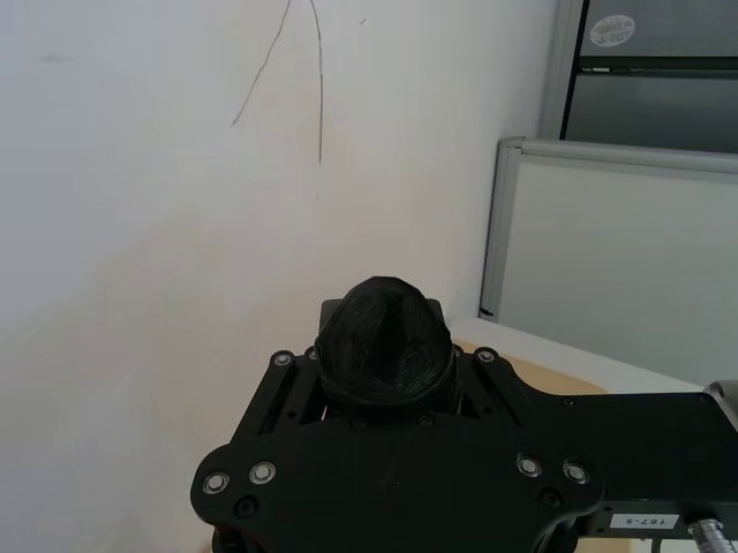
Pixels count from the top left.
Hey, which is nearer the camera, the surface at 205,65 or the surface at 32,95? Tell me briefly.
The surface at 32,95 is closer.
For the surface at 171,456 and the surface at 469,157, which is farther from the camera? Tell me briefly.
The farther one is the surface at 469,157.
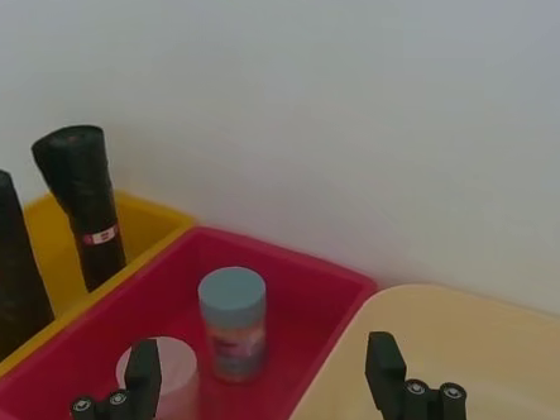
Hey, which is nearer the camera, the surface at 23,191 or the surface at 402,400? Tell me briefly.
The surface at 402,400 is closer.
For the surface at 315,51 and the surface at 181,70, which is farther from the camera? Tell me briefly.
The farther one is the surface at 181,70.
